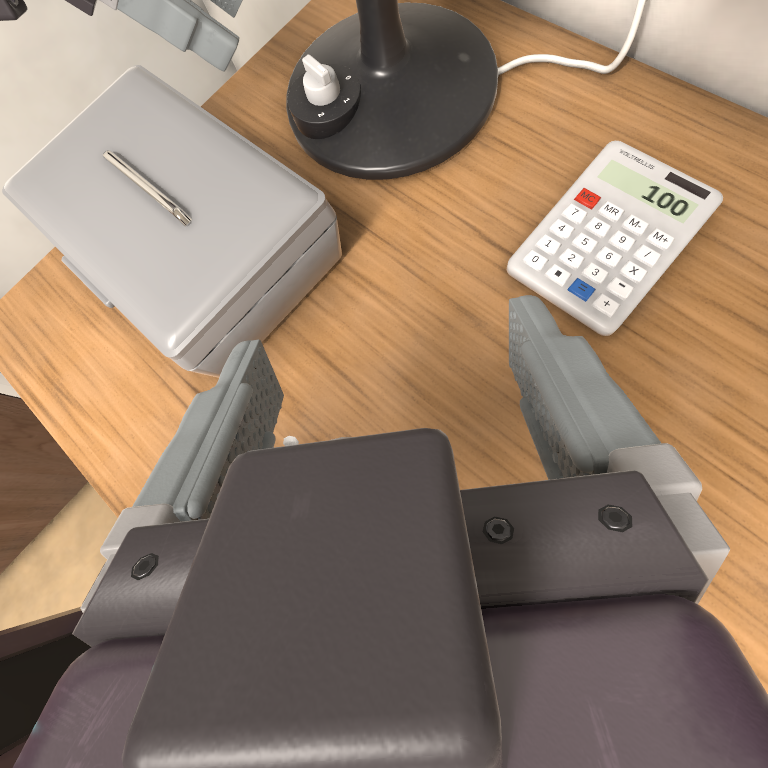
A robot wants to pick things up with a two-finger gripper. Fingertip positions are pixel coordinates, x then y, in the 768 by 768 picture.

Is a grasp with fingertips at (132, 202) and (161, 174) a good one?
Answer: Yes

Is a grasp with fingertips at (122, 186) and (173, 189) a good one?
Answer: No

